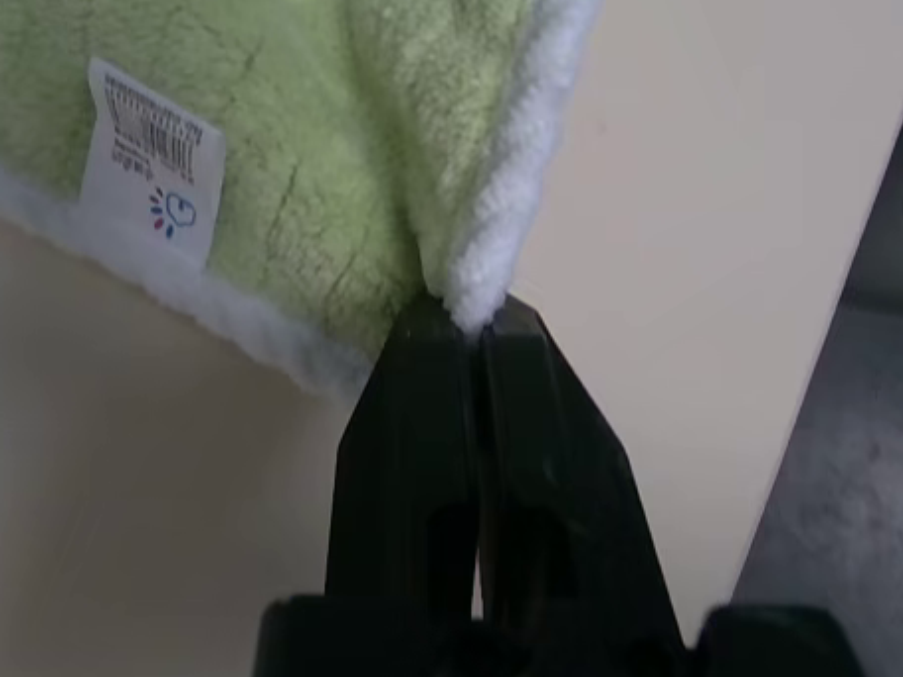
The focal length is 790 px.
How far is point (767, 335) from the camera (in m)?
0.195
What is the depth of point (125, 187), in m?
0.134
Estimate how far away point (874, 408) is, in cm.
88.9
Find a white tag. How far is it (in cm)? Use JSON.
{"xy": [153, 163], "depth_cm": 13.3}
